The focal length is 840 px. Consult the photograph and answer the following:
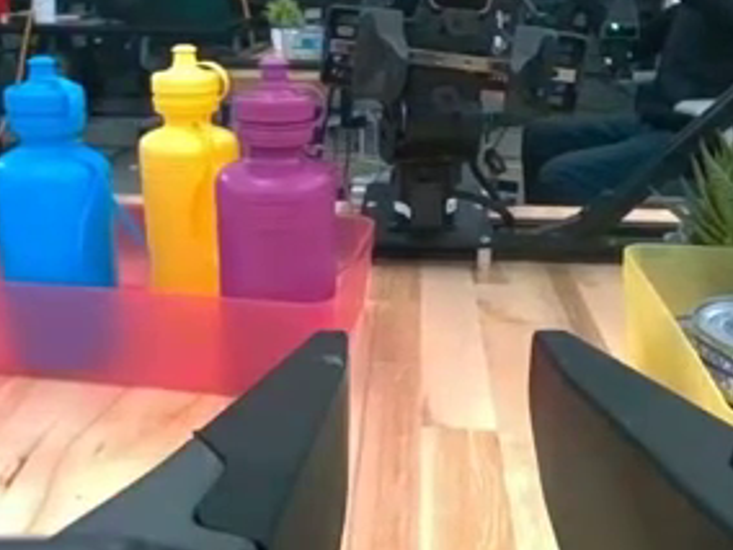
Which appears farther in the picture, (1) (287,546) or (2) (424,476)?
(2) (424,476)

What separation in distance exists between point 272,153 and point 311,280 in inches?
3.10

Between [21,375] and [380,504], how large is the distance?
0.261 m

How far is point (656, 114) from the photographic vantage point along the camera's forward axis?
2.332 meters

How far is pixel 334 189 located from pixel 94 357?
0.596 ft

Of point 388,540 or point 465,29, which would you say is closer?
point 388,540

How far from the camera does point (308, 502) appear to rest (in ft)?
0.244

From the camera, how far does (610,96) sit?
2.472 meters

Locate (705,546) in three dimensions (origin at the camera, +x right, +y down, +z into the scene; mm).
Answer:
(26, 20, 64)

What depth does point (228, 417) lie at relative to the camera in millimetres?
80

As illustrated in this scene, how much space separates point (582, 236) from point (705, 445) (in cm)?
70.5

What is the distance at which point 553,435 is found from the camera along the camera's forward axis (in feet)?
0.321

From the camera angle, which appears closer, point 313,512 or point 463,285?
point 313,512

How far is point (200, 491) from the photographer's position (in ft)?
0.217

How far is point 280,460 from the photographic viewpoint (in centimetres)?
7.1

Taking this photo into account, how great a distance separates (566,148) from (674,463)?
256.4 cm

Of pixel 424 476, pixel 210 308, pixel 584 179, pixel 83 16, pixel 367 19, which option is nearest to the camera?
pixel 424 476

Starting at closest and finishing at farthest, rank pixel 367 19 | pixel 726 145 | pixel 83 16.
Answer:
pixel 367 19, pixel 726 145, pixel 83 16

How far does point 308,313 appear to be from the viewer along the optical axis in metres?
0.488

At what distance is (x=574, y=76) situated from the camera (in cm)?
57.5

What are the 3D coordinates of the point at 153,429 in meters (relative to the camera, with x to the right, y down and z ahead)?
(-0.121, 0.087, 0.483)

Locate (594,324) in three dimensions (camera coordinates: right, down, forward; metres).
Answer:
(0.172, 0.036, 0.630)

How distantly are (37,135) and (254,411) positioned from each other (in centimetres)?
48.0
